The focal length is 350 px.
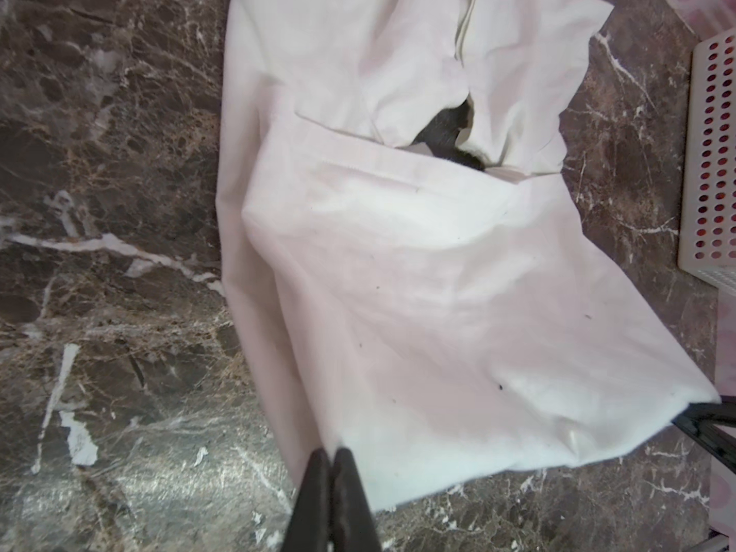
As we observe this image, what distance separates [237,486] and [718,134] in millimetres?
692

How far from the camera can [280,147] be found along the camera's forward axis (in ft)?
0.606

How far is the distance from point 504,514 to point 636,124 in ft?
1.477

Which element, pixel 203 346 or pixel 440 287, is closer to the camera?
pixel 203 346

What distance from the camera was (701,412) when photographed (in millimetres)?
231

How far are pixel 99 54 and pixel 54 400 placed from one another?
0.157 m

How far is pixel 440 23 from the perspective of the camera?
244 mm

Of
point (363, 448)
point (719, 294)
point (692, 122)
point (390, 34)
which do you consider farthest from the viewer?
point (719, 294)

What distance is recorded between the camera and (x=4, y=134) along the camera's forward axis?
137 mm

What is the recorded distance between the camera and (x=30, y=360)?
0.142m

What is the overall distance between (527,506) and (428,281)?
25.1 cm

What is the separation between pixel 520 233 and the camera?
29.3 centimetres

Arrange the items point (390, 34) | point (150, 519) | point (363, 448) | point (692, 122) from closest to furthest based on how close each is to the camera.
1. point (363, 448)
2. point (150, 519)
3. point (390, 34)
4. point (692, 122)

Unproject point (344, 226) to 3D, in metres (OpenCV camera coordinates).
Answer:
(-0.015, -0.028, 0.205)

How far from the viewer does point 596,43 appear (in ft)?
1.356

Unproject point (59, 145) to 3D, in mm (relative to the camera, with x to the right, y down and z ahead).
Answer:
(-145, -58, 147)

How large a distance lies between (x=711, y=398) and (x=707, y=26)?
2.080 ft

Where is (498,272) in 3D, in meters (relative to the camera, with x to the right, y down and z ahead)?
(0.093, -0.002, 0.265)

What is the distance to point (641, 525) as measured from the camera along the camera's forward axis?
467 mm

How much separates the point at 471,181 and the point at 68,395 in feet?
0.864

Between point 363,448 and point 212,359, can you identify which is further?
point 212,359

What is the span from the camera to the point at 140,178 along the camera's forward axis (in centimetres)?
16.6

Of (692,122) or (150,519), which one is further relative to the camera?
(692,122)
